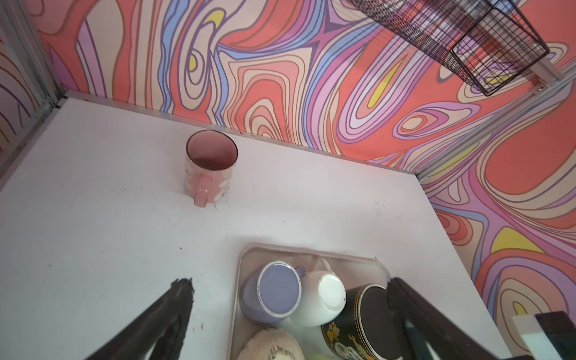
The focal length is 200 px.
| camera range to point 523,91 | 621 millimetres. |
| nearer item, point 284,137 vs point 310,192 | Point 310,192. |
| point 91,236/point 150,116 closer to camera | Point 91,236. |
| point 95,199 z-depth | 348 millimetres. |
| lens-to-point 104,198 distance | 354 millimetres. |
